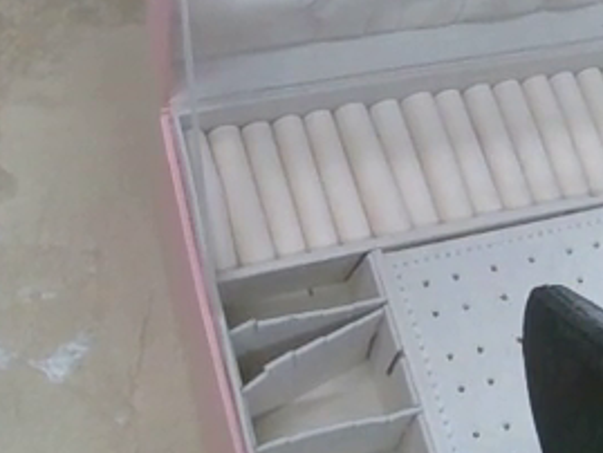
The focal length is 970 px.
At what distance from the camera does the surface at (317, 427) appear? about 0.361m
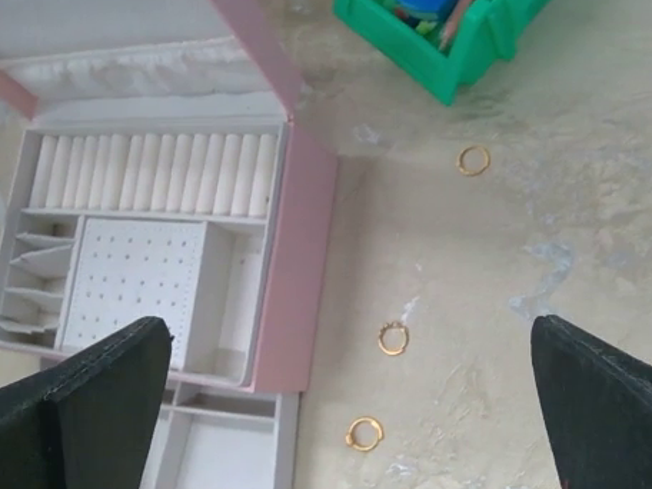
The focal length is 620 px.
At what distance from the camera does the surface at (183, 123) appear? about 0.427m
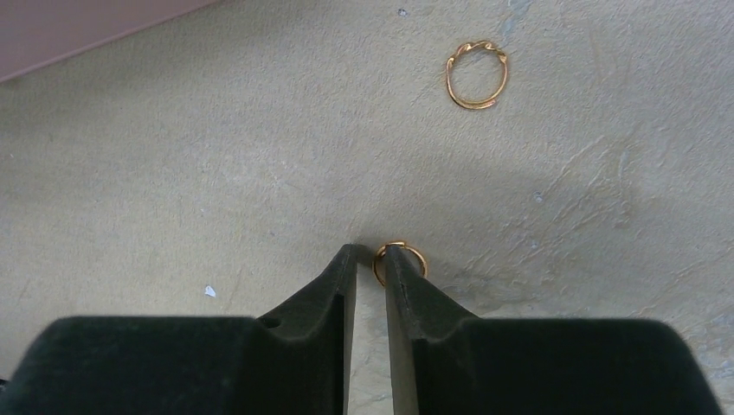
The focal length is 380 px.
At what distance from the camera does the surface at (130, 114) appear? about 0.140m
